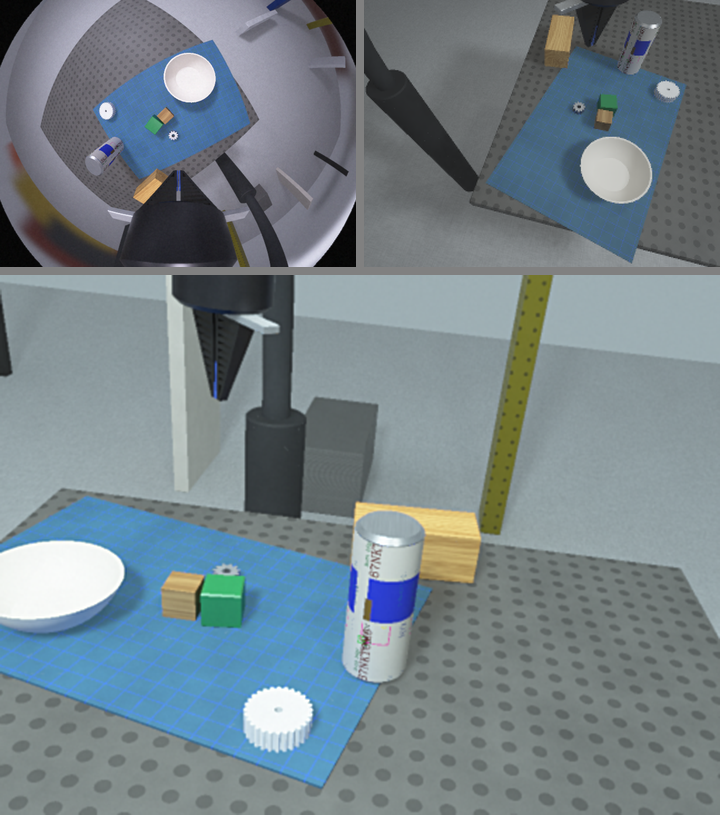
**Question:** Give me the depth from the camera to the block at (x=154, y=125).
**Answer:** 11 inches

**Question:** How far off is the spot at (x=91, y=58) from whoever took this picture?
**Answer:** 10 inches

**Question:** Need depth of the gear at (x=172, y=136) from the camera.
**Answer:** 13 inches

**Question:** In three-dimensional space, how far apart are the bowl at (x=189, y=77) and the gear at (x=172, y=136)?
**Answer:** 6 inches

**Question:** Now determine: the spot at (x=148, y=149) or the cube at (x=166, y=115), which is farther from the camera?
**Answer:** The spot at (x=148, y=149)

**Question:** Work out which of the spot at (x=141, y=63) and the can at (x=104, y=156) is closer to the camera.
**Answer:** The can at (x=104, y=156)

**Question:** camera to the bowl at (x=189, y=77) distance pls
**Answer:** 11 inches

